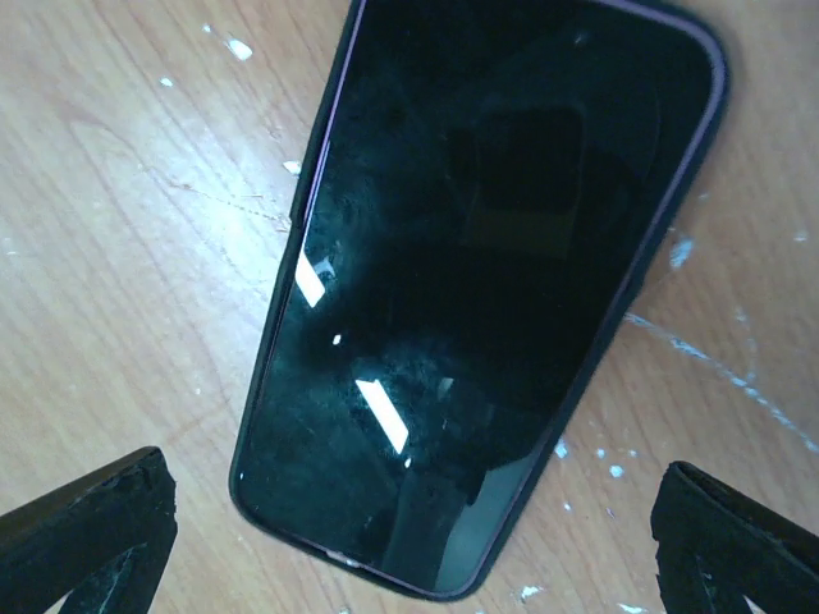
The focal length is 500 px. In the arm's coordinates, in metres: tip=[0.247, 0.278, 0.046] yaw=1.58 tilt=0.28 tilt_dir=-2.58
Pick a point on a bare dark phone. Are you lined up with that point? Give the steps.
Bare dark phone: pixel (507, 150)
Going straight down, the gripper lands at: (434, 409)
Error right in the picture ≈ 0.016 m
Error up in the picture ≈ 0.060 m
Picture right, in the arm's axes = (cos(yaw), sin(yaw)) = (cos(1.58), sin(1.58)) = (-0.009, 1.000)
Picture up, in the arm's axes = (-sin(yaw), cos(yaw)) = (-1.000, -0.009)
Move = error right × picture right + error up × picture up = 0.016 × (-0.009, 1.000) + 0.060 × (-1.000, -0.009) = (-0.060, 0.015) m
Target = tip + move = (0.247, 0.278) + (-0.060, 0.015) = (0.187, 0.293) m
Length of the move = √((-0.060)² + 0.015²) = 0.062 m
Lined up (within 0.02 m)? 0.062 ≥ 0.02, so no
